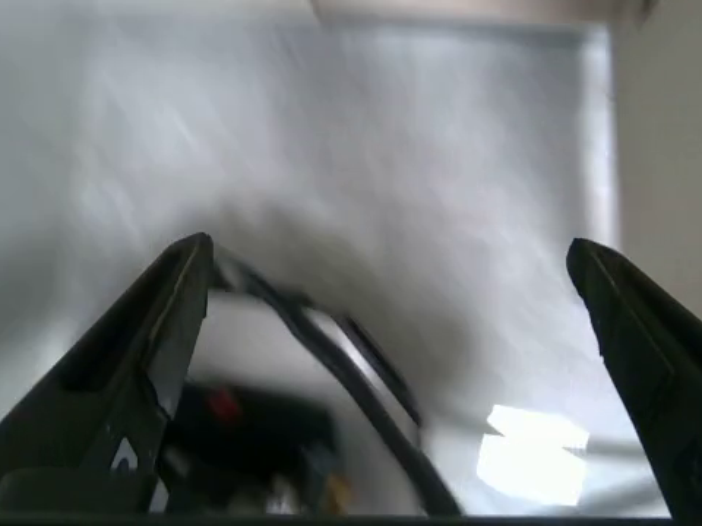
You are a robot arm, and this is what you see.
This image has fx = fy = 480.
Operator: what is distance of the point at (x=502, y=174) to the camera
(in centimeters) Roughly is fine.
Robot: about 73 cm
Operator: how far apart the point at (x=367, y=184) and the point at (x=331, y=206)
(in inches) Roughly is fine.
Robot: about 3 in
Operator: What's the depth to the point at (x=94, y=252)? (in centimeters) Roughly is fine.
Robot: about 87 cm
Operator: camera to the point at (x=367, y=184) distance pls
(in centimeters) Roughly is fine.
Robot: about 77 cm
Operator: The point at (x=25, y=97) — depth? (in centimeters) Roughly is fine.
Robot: about 74 cm
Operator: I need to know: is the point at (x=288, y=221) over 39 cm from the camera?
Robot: yes
